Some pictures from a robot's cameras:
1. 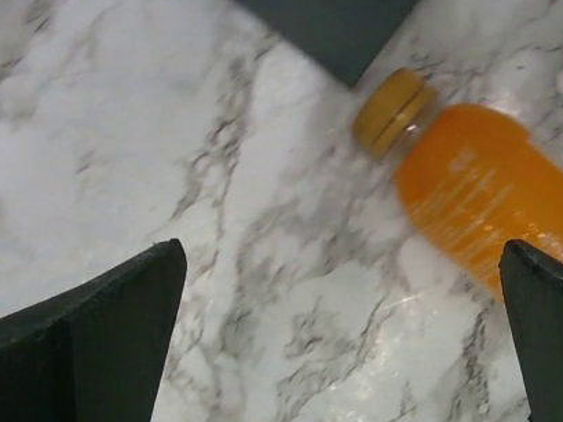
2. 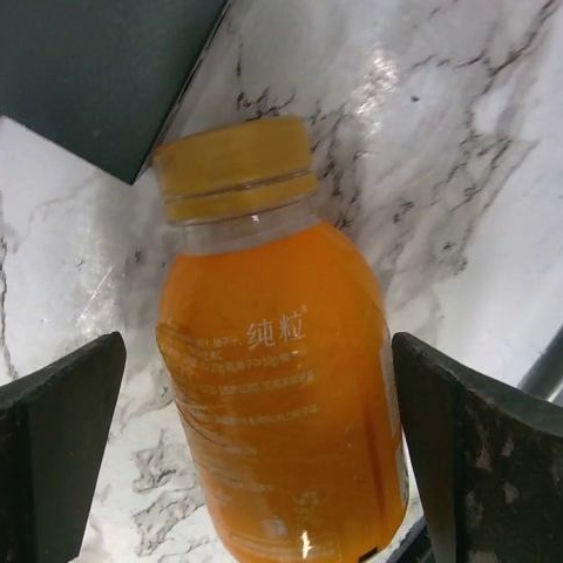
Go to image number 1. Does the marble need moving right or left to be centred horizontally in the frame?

right

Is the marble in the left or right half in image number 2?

right

